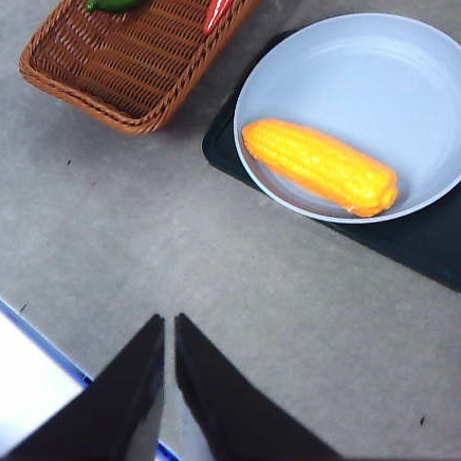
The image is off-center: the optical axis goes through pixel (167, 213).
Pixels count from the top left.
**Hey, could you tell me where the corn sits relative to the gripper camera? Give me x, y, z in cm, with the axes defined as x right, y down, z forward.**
(10.7, -5.0, 38.8)

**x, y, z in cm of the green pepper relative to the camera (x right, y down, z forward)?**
(-5.8, -23.0, 52.6)

